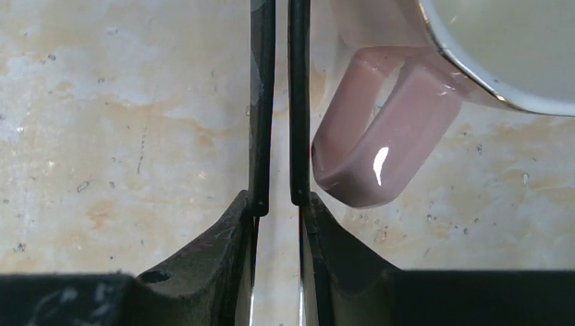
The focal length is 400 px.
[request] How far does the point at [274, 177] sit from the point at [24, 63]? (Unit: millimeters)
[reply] 119
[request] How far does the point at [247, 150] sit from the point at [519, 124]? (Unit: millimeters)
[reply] 132
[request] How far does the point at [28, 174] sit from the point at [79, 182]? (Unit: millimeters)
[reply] 22
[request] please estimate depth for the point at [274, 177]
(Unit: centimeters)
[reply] 18.9
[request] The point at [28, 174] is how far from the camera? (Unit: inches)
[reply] 7.1
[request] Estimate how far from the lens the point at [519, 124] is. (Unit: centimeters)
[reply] 19.1
